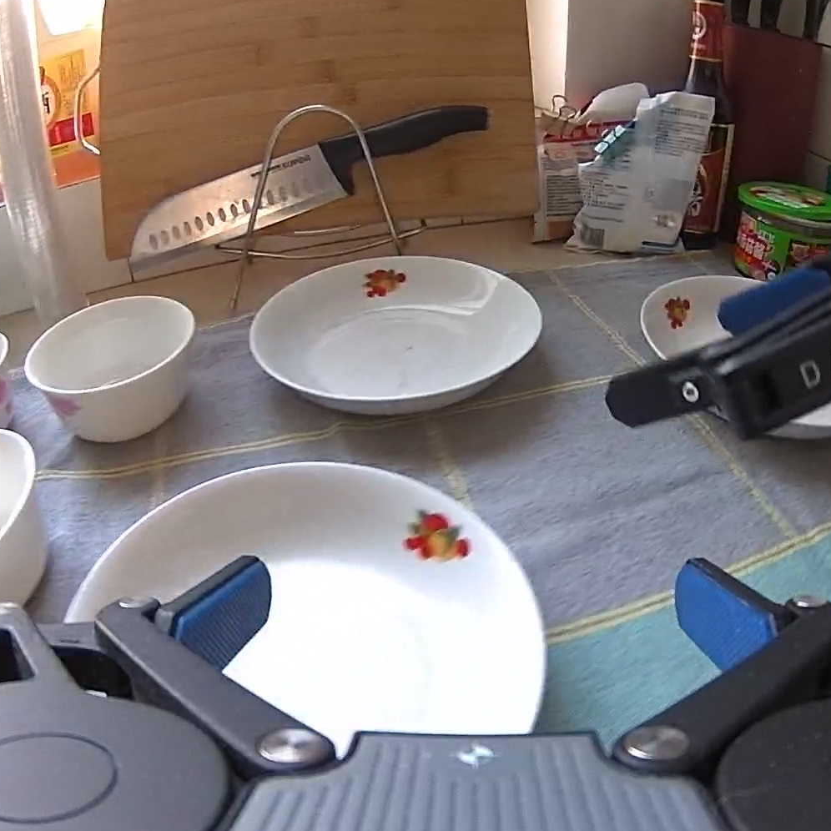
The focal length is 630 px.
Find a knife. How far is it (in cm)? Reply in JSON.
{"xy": [312, 176], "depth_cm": 43.7}
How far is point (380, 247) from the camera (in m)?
0.546
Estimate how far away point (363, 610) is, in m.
0.247
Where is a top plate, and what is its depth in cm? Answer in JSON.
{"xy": [381, 334], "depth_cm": 41.9}
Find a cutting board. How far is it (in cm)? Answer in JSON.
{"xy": [381, 29], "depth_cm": 42.4}
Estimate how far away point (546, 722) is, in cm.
21.4
